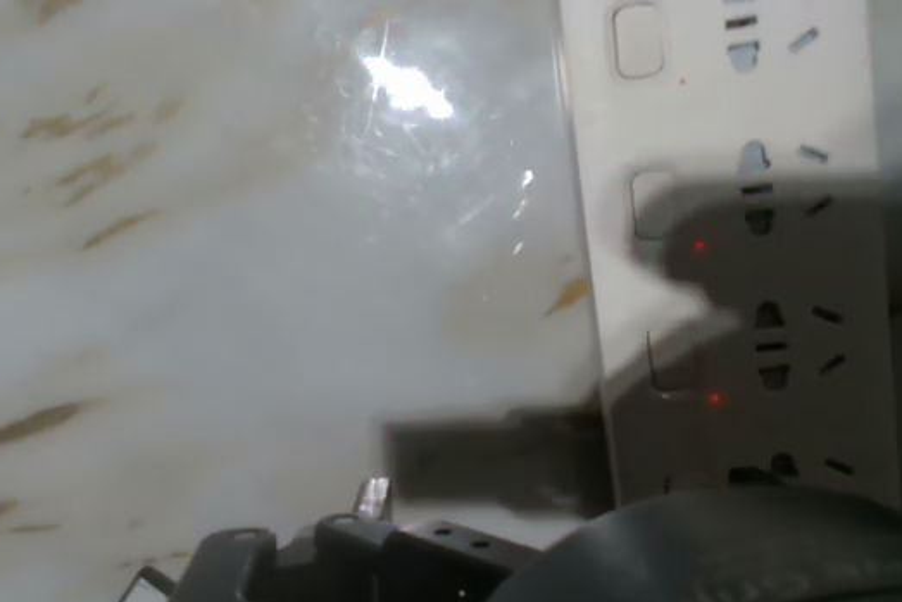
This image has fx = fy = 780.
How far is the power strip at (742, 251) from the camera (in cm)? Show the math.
Actual size ~ 7.3 cm
Edges: (592, 262), (880, 242)
Size in pixels = sqrt((880 - 592)**2 + (262 - 242)**2) = 289 px
Distance from the camera = focal length * actual size / size in pixels = 780 * 7.3 / 289 = 19.7 cm
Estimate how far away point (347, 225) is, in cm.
24.4
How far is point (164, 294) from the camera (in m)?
0.255
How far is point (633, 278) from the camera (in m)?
0.212
